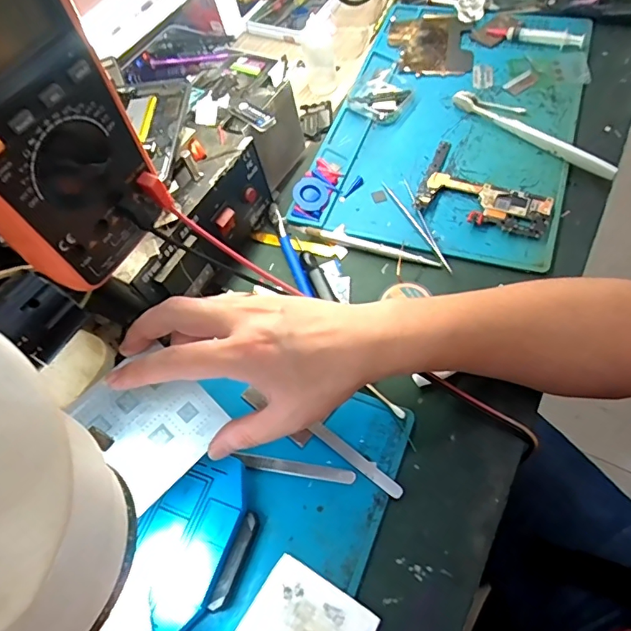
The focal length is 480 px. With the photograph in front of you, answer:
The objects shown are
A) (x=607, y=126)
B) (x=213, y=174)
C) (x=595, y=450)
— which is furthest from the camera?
(x=595, y=450)

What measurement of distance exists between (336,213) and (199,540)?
0.302 m

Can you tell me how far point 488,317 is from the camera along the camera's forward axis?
12.02 inches

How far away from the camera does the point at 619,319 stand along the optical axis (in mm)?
306

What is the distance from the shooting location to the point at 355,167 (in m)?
0.487

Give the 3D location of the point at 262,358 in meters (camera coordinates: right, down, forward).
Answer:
(-0.030, 0.024, 0.278)

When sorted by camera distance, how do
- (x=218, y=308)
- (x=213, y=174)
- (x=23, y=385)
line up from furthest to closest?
1. (x=213, y=174)
2. (x=218, y=308)
3. (x=23, y=385)

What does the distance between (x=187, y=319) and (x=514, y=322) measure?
0.207 m

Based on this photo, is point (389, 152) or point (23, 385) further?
point (389, 152)

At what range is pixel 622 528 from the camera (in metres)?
0.487

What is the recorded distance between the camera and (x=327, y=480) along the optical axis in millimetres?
344

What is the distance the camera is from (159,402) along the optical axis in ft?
1.044

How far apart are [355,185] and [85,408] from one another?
0.312 m

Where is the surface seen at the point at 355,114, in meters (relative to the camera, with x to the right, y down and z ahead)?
(0.045, -0.225, 0.530)

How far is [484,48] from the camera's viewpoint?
0.562m

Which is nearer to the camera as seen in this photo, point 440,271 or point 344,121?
point 440,271

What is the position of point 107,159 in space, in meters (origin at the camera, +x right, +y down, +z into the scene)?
(-0.110, -0.083, 0.259)

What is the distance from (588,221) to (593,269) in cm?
106.1

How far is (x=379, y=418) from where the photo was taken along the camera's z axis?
35.9 cm

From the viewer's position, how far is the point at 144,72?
603 mm

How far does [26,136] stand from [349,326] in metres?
0.188

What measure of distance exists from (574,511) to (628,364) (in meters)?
0.276

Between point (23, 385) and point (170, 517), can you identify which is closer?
point (23, 385)
